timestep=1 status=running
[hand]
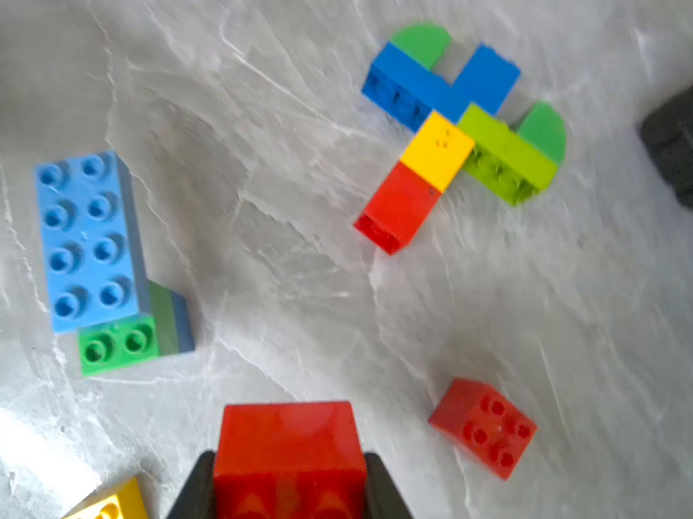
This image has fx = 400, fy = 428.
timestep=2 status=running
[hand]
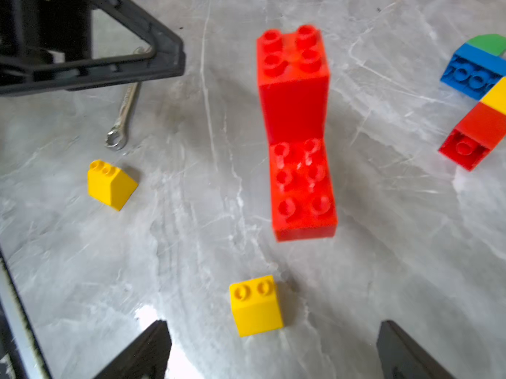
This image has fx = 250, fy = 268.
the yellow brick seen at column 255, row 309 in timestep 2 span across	3.3 centimeters
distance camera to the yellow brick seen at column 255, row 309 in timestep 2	16.8 centimeters
